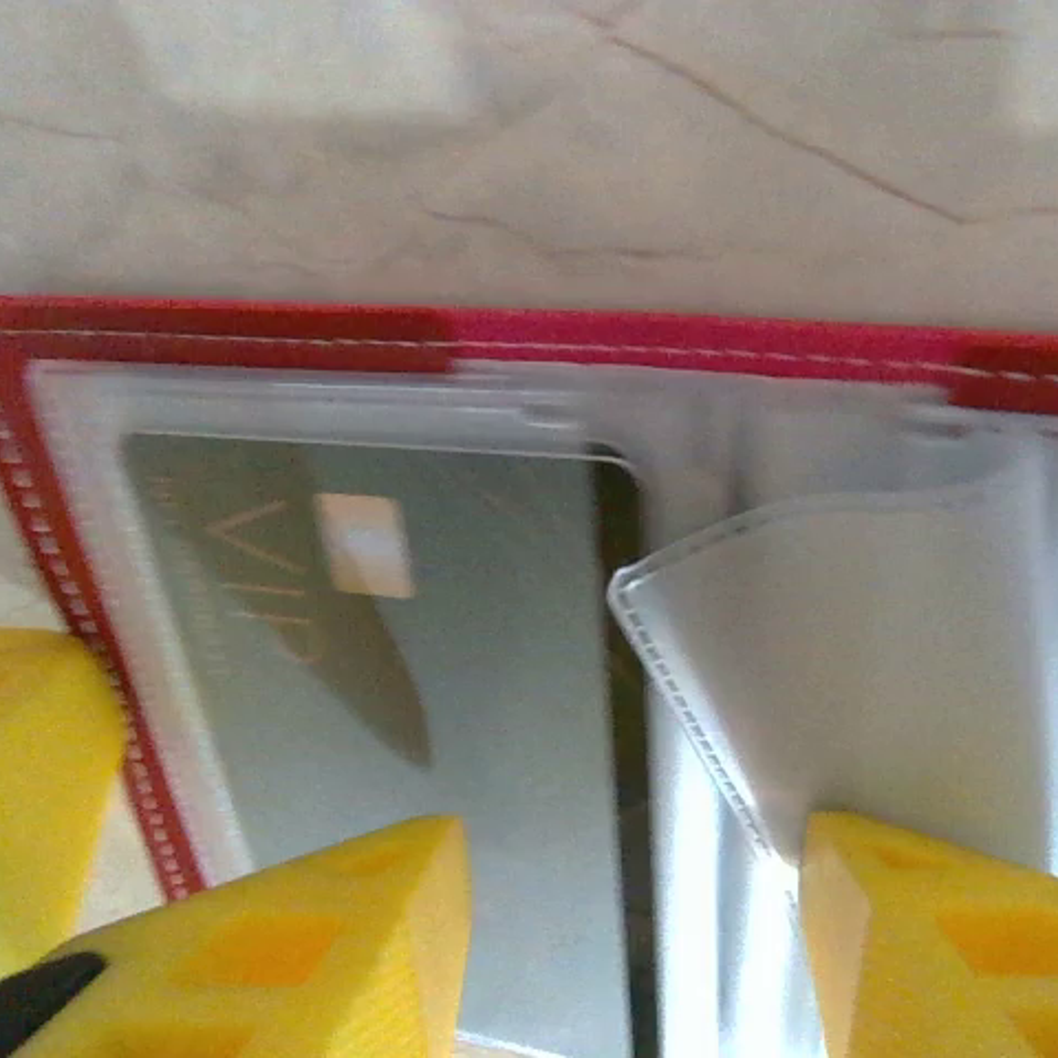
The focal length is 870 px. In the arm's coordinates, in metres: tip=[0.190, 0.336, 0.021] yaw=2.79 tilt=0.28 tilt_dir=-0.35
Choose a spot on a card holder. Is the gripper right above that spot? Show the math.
Card holder: pixel (697, 336)
Where the gripper would land: (647, 819)
Gap right in the image ~ 0.004 m
Gap up in the image ~ 0.055 m
Image right, in the arm's axes = (cos(yaw), sin(yaw)) = (cos(2.79), sin(2.79)) = (-0.939, 0.344)
Image up, in the arm's axes = (-sin(yaw), cos(yaw)) = (-0.344, -0.939)
Move = gap right * image right + gap up * image up = 0.004 * (-0.939, 0.344) + 0.055 * (-0.344, -0.939) = (-0.023, -0.050) m
Target = tip + move = (0.190, 0.336) + (-0.023, -0.050) = (0.167, 0.286) m
Distance to move = sqrt((-0.023)**2 + (-0.050)**2) = 0.055 m
Lined up (within 0.02 m)? 0.055 >= 0.02, so no
